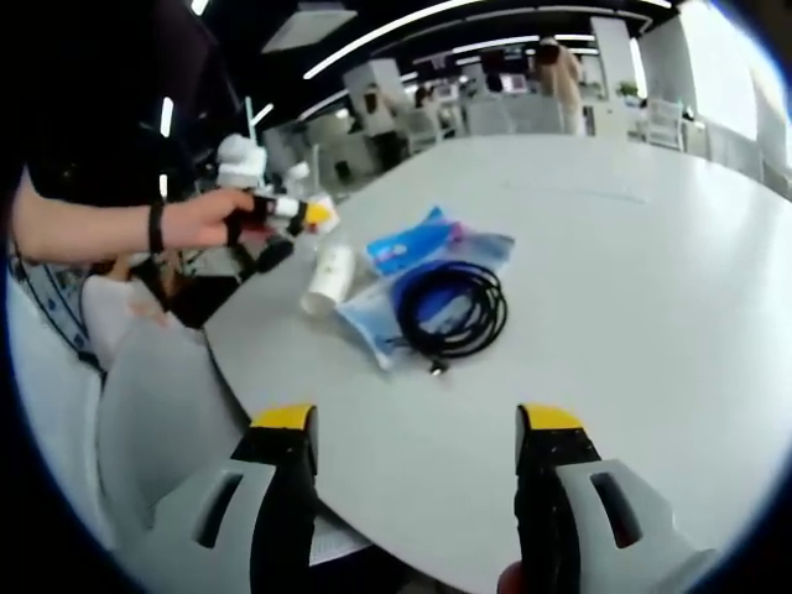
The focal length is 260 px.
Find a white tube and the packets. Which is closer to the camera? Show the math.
White tube: at (328, 279), depth ≈ 30.3 cm
Packets: at (415, 248), depth ≈ 34.5 cm
Depths: 30.3 < 34.5
Closer to the camera: white tube
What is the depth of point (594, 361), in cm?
17.2
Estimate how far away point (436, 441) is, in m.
0.173
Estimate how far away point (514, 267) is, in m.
0.289
